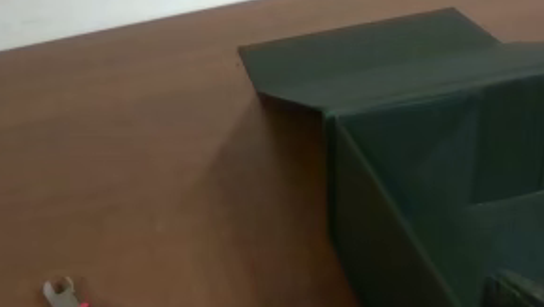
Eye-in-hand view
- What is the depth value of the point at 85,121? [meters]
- about 0.462 m
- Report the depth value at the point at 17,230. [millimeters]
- about 367 mm
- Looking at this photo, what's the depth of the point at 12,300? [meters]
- about 0.323 m
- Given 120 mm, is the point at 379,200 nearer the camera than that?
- no
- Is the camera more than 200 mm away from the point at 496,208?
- yes
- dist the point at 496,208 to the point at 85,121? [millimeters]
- about 291 mm
